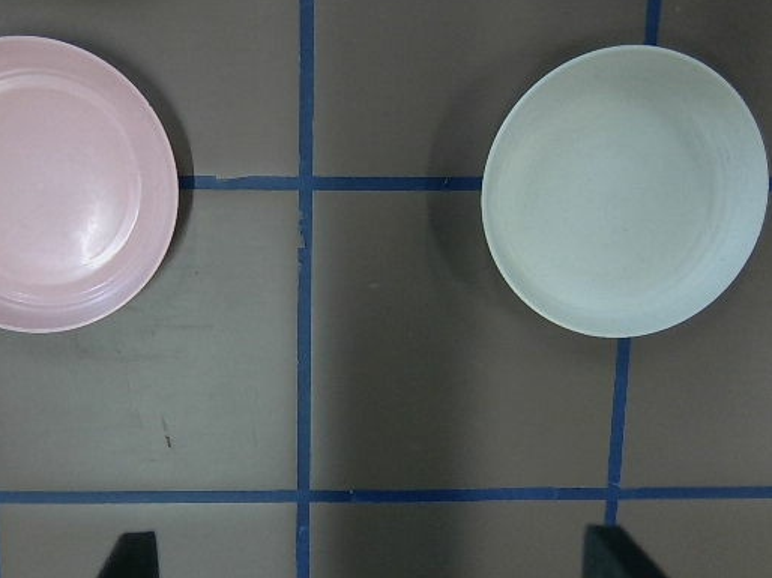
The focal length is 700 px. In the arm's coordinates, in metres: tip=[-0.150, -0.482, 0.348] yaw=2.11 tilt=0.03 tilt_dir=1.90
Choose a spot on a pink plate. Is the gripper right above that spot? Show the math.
Pink plate: pixel (32, 177)
Going straight down, the gripper lands at: (319, 314)
Error right in the picture ≈ -0.202 m
Error up in the picture ≈ 0.104 m
Picture right, in the arm's axes = (cos(yaw), sin(yaw)) = (cos(2.11), sin(2.11)) = (-0.513, 0.858)
Picture up, in the arm's axes = (-sin(yaw), cos(yaw)) = (-0.858, -0.513)
Move = error right × picture right + error up × picture up = -0.202 × (-0.513, 0.858) + 0.104 × (-0.858, -0.513) = (0.014, -0.227) m
Goal = tip + move = (-0.150, -0.482) + (0.014, -0.227) = (-0.136, -0.709) m
Length of the move = √(0.014² + (-0.227)²) = 0.227 m
Lined up (within 0.02 m)? 0.227 ≥ 0.02, so no
